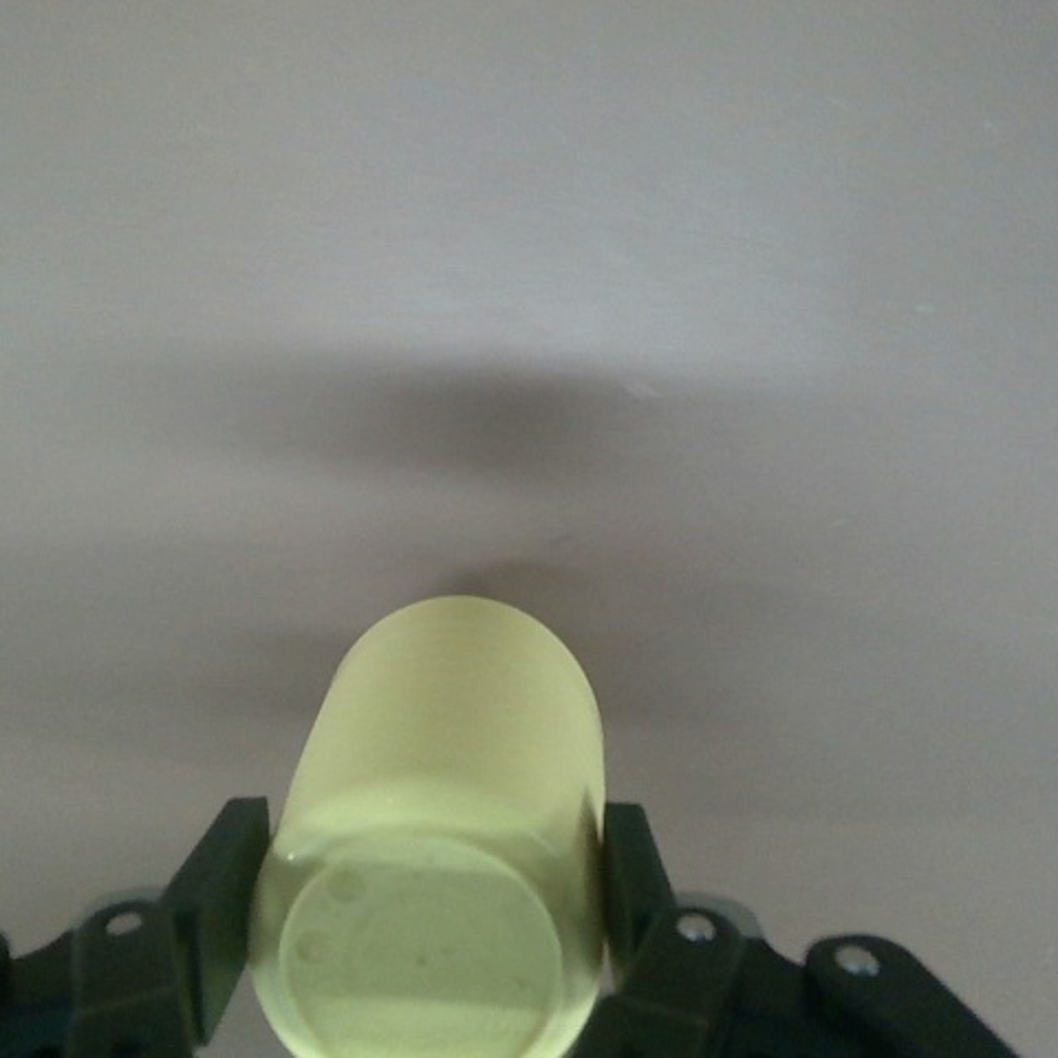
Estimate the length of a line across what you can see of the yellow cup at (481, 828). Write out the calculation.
Physical span ~ 5.1 cm
Edge pixels: (280, 826), (598, 830)
Span in pixels = sqrt((598 - 280)**2 + (830 - 826)**2) = 318 px
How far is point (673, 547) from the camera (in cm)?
27.2
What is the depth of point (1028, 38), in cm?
23.9
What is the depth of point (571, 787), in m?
0.145
